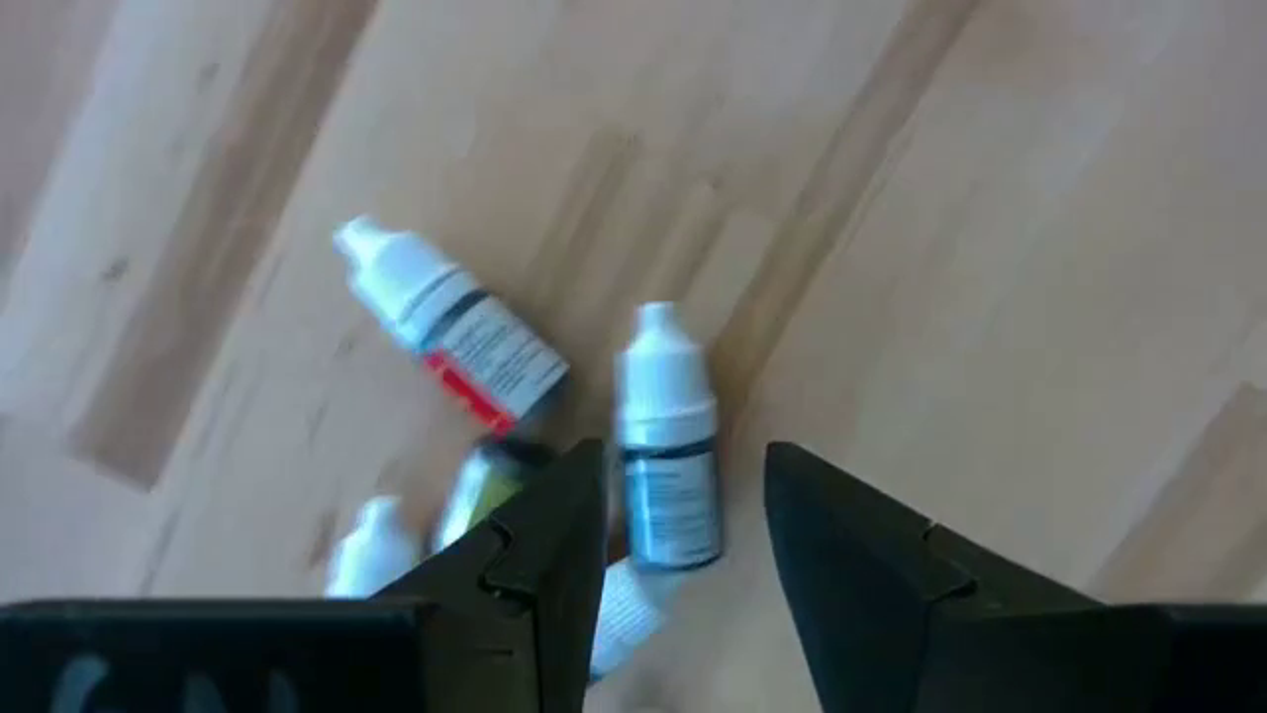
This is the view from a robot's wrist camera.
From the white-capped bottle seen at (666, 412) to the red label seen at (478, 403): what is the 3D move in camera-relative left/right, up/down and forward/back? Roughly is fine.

0.03m to the left; 0.00m up; 0.00m back

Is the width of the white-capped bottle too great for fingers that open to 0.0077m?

Yes

